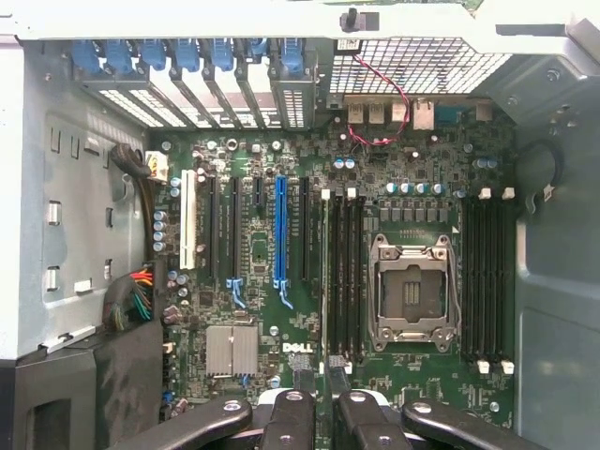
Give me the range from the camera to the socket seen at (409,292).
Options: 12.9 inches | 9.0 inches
12.9 inches

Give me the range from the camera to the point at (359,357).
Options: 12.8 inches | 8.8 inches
12.8 inches

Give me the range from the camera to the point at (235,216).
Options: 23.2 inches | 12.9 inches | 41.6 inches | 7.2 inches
12.9 inches

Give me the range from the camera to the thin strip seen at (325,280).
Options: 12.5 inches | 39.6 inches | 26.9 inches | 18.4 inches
12.5 inches

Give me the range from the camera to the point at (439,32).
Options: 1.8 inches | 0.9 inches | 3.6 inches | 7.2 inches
7.2 inches

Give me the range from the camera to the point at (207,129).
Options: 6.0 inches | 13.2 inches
13.2 inches

